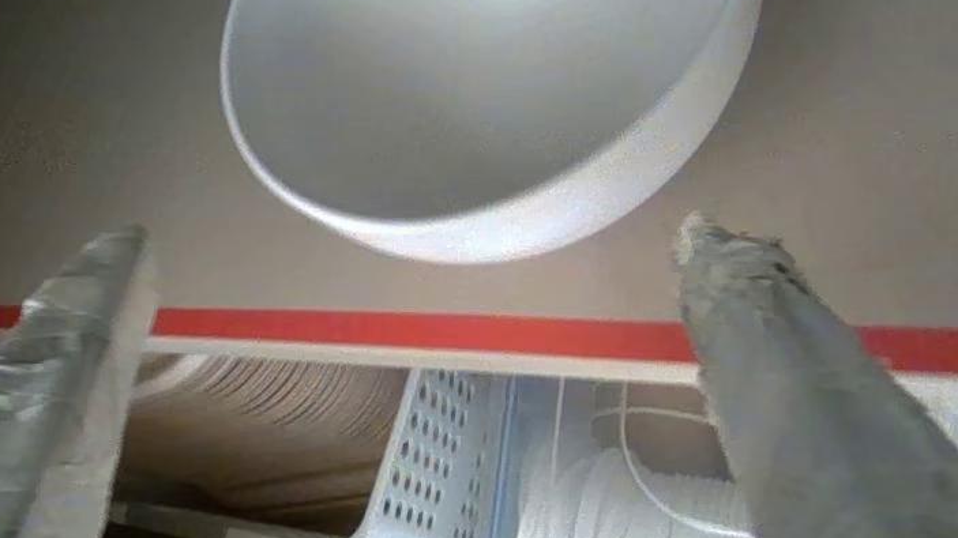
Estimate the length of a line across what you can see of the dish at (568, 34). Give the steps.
Real size: about 11.6 cm
Edge pixels: (224, 34), (754, 34)
Apparent size = 754 - 224 = 530 px
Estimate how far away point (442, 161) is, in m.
0.205
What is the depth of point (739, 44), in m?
0.157
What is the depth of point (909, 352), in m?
0.170
